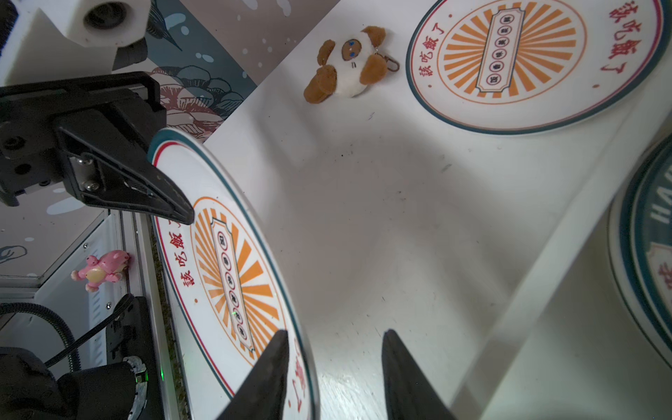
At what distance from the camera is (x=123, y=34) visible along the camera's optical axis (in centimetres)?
12.2

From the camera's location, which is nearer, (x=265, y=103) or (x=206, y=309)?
(x=206, y=309)

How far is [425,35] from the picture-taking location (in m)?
0.245

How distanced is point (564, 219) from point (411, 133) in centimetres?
15.7

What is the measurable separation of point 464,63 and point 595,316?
0.213m

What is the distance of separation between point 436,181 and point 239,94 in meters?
0.380

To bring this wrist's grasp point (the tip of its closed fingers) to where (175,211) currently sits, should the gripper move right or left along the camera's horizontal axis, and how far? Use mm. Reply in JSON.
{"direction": "left", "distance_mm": 105}

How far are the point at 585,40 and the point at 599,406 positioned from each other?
245mm

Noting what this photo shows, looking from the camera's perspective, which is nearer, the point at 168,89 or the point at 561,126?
the point at 561,126

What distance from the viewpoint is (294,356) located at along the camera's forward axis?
0.330 feet

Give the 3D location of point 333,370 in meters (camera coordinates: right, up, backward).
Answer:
(-0.001, -0.131, -0.201)

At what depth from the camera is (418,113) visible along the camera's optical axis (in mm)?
238

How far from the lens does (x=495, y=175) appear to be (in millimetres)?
194

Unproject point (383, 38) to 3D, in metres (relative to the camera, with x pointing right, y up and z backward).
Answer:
(0.054, 0.176, -0.263)

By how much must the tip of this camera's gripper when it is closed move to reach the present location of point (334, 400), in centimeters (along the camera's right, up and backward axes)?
(0.1, -10.0, -10.0)

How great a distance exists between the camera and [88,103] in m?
0.140

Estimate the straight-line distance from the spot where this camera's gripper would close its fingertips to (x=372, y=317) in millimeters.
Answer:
117

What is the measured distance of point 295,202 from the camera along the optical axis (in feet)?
0.878

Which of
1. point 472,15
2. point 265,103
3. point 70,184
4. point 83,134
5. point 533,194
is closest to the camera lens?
point 83,134

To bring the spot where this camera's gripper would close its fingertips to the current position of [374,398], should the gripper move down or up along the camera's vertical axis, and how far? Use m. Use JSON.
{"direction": "down", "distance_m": 0.090}

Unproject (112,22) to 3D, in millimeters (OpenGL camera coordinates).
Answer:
(-110, 85, -117)

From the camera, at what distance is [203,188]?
0.441 feet

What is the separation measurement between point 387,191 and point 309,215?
0.279 feet

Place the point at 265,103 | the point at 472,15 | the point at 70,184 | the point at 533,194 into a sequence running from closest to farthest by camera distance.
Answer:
the point at 70,184 < the point at 533,194 < the point at 472,15 < the point at 265,103

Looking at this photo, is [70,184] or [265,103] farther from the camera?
[265,103]

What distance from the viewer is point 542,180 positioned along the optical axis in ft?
0.589

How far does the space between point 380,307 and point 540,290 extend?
4.90 inches
